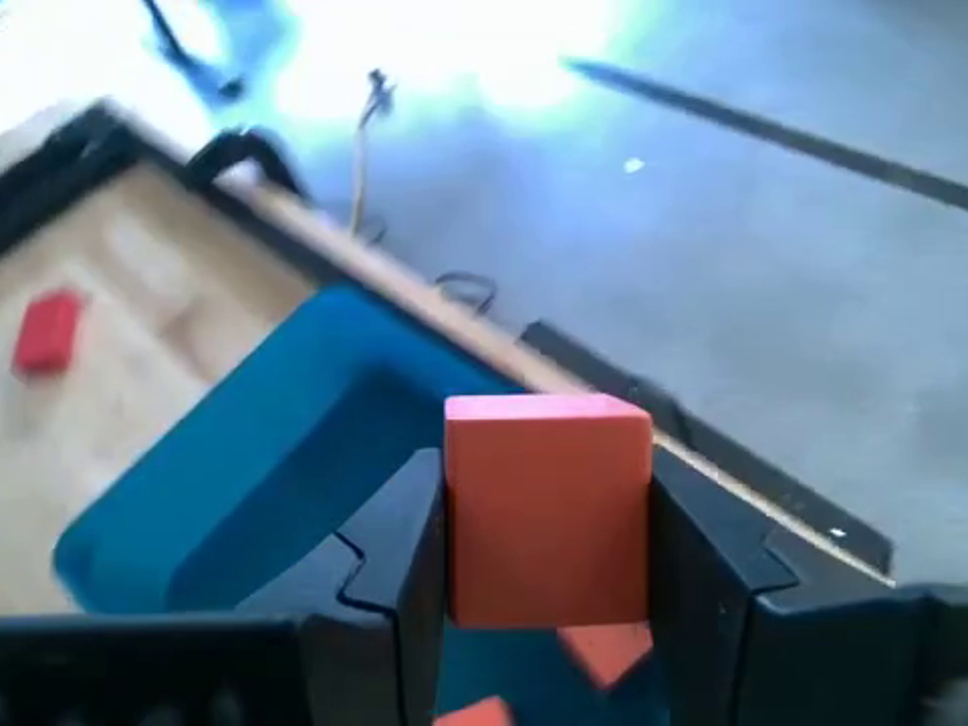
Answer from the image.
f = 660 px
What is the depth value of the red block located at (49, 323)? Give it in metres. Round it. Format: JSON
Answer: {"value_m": 0.45}
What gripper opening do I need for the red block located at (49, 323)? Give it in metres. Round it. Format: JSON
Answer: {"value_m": 0.04}
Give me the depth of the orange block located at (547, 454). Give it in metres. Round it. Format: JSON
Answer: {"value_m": 0.09}
